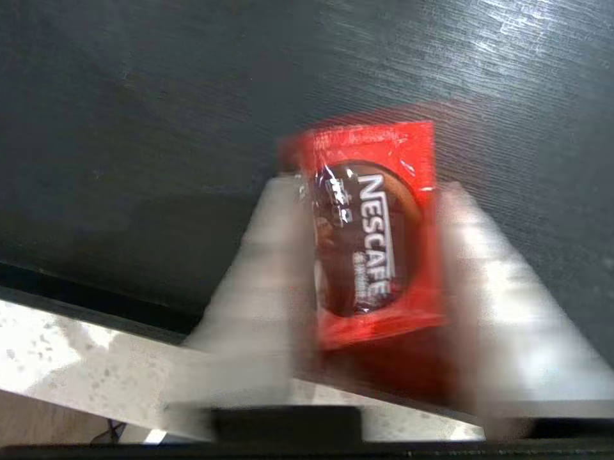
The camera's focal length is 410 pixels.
Please tell me the depth of point (584, 93) as seen from the camera. [metres] Reply in plain English.
Point (584, 93) lies at roughly 0.11 meters from the camera.
For this image, determine the depth of point (248, 167). [metres] Reply in plain English.
The photo places point (248, 167) at a depth of 0.13 meters.
Estimate depth: point (213, 135). [metres] Reply in plain English.
The camera depth at point (213, 135) is 0.13 meters.
Point (511, 147) closer than 0.1 meters to the lens?
No.
Depth estimate for point (210, 205), please. [metres] Reply in plain English.
The camera depth at point (210, 205) is 0.14 meters.
Tell me the distance between the camera and point (143, 325). [metres] Reply in plain English.
The distance between the lens and point (143, 325) is 0.13 meters.
Checking: how far is point (297, 144) from my camera right now, in metres? Reply in plain English.
The depth of point (297, 144) is 0.13 meters.
